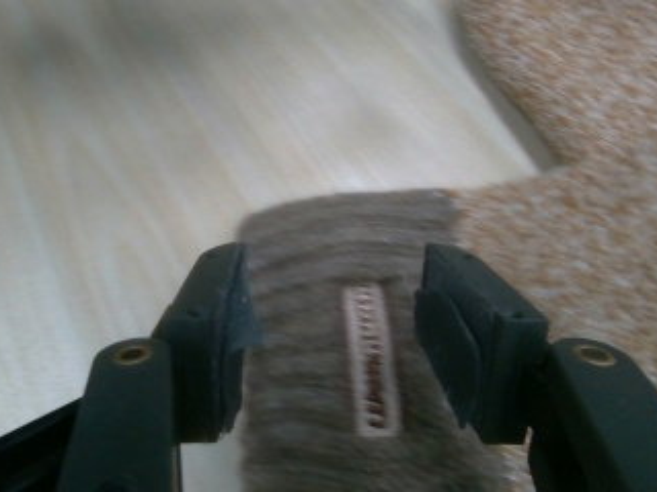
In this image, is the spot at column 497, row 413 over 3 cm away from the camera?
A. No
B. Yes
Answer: B.
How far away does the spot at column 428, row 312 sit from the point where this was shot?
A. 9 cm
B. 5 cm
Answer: A.
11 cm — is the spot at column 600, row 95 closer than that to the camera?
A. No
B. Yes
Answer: A.
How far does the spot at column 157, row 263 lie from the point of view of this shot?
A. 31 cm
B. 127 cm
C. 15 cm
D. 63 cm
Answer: C.
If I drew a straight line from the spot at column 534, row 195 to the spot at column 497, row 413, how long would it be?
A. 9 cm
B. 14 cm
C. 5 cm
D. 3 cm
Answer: A.
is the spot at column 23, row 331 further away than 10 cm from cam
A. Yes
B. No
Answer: A.
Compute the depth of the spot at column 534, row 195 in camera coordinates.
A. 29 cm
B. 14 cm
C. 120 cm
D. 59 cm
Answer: B.
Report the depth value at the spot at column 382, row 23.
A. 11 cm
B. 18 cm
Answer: B.
